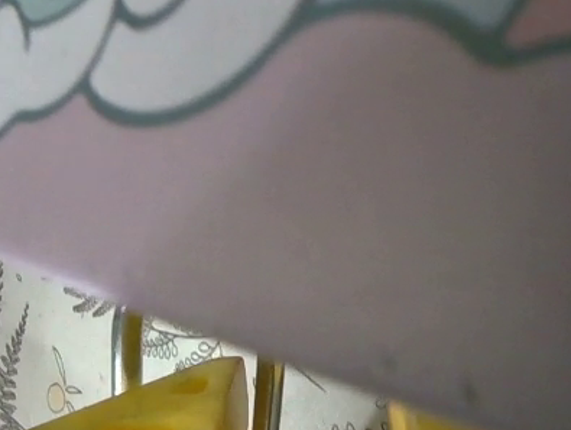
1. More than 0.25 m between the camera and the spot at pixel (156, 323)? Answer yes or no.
no
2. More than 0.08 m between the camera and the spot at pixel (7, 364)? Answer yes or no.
yes
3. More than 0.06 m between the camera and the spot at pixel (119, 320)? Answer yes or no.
yes
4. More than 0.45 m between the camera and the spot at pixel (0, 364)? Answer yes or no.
no
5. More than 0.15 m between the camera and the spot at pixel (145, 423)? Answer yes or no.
no
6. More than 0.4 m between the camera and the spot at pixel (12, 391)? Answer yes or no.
no
